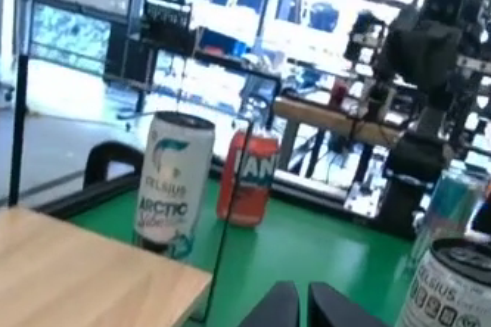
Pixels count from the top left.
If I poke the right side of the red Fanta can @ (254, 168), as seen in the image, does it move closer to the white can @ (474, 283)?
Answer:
no
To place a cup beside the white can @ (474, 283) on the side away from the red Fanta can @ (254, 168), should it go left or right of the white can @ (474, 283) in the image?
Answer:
right
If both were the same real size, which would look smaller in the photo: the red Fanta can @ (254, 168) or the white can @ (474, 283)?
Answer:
the red Fanta can
